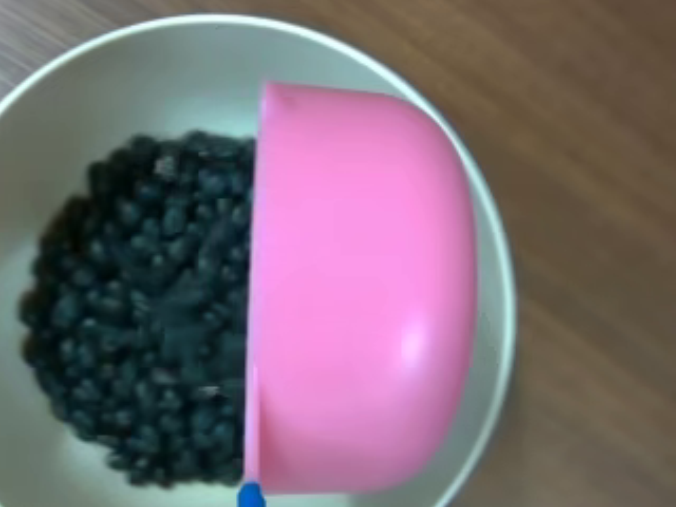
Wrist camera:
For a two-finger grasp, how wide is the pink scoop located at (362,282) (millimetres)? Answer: 37
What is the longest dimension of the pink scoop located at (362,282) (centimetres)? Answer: 6.9
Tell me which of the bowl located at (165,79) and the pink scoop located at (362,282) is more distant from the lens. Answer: bowl
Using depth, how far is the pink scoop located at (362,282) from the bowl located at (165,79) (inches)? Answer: 5.5
